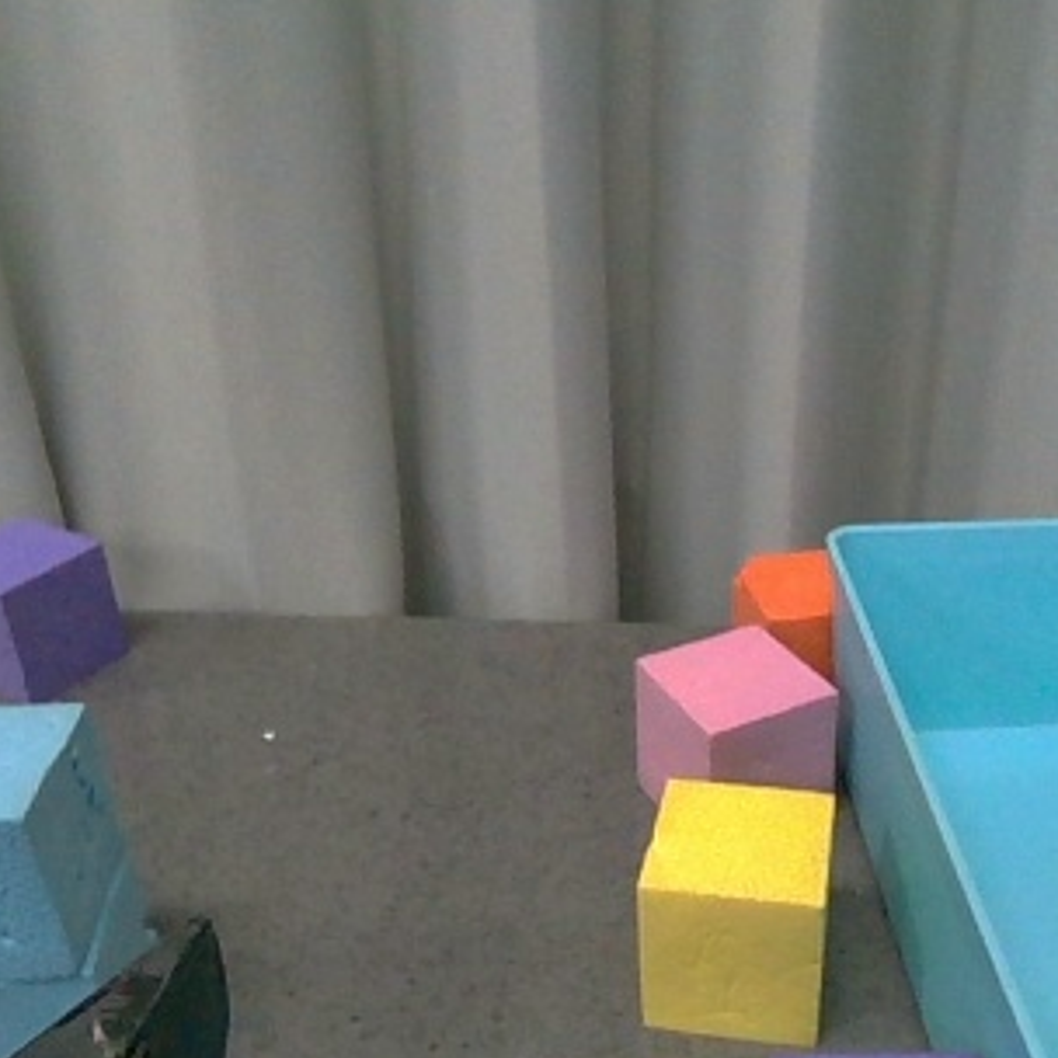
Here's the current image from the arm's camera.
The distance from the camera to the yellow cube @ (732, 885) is 43.1 cm.
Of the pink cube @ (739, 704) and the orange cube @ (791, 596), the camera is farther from the orange cube.
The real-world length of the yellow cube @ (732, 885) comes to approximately 8.2 cm.
